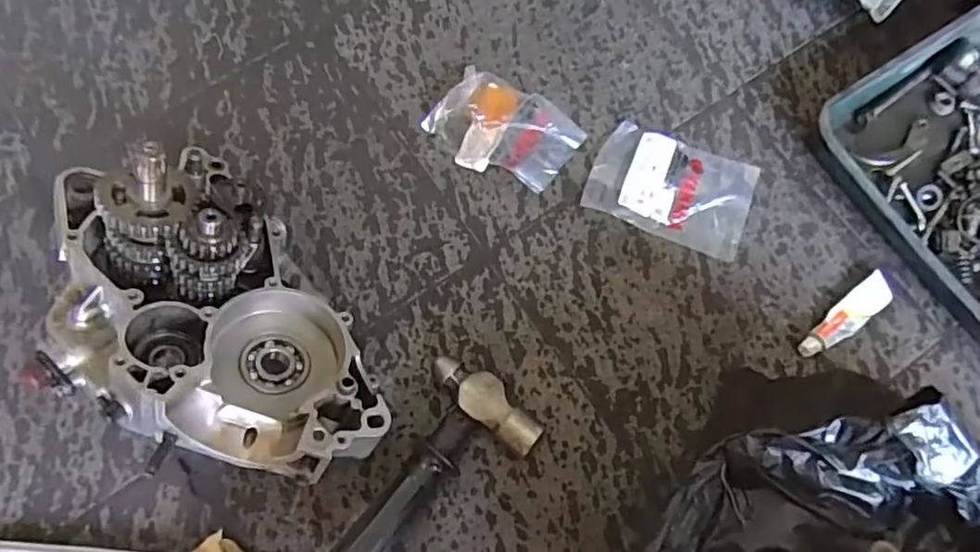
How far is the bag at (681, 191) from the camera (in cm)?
58.6
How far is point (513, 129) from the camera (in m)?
0.579
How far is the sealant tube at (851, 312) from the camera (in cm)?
54.7
